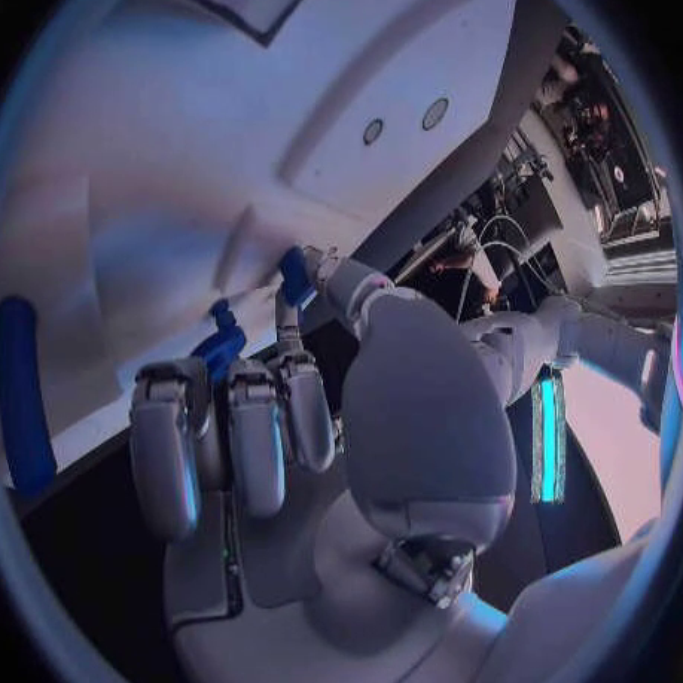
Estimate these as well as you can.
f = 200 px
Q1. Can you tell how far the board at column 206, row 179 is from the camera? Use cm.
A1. About 5.3 cm

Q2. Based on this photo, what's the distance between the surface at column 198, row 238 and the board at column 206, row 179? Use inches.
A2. About 1.0 in

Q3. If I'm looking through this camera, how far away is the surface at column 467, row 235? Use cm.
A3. About 114.8 cm

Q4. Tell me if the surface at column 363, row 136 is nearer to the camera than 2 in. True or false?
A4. False

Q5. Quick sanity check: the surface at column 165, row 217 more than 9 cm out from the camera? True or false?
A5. False

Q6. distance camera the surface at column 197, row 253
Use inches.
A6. About 3.0 in

